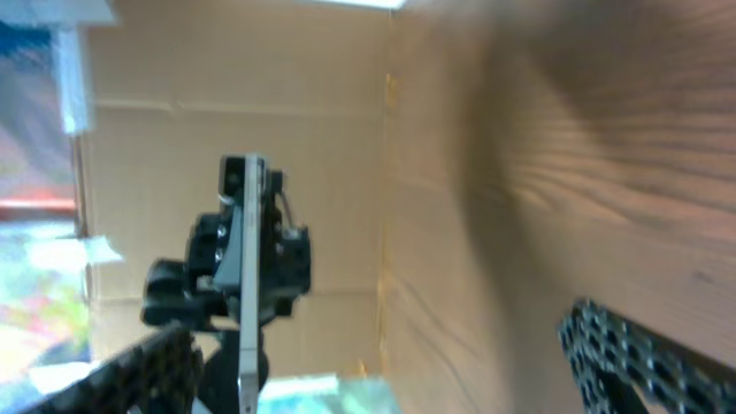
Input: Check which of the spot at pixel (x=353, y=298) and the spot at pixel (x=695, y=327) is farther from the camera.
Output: the spot at pixel (x=353, y=298)
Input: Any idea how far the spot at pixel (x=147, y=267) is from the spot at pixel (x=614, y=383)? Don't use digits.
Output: eight hundred thirteen millimetres
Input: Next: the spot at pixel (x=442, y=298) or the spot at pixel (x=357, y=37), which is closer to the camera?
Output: the spot at pixel (x=442, y=298)
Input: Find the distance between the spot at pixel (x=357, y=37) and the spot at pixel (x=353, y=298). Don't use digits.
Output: five hundred forty-eight millimetres
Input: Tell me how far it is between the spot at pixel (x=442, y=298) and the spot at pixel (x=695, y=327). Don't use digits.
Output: three hundred thirty-seven millimetres
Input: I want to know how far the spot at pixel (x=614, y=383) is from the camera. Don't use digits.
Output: eighty millimetres
